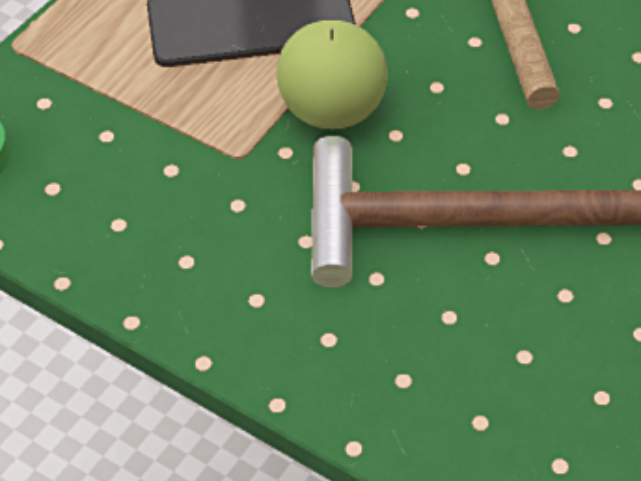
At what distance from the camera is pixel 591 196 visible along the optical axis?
0.986 m

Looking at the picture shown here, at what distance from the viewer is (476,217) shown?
987 millimetres

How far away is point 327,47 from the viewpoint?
100.6cm

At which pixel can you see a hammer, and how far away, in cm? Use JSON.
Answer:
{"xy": [489, 209], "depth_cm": 98.5}

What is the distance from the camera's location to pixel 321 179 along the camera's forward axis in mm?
1002

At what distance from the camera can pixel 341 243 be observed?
0.969 meters

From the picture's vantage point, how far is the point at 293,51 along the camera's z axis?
3.332ft

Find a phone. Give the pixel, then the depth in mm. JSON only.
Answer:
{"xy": [241, 19], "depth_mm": 1113}

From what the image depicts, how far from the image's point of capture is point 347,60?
1004mm

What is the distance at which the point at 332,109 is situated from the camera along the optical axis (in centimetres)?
101.1
